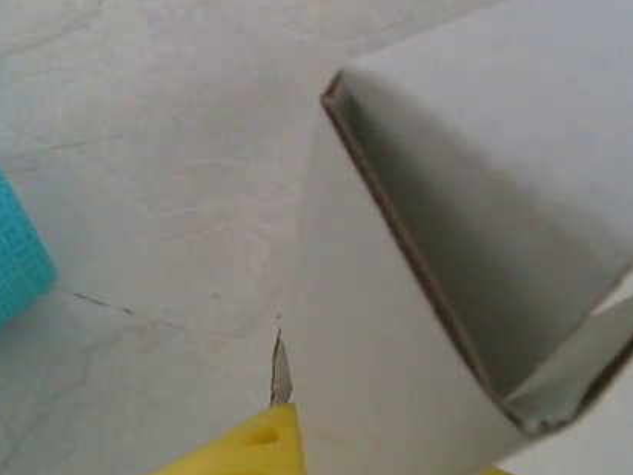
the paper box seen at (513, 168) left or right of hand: right
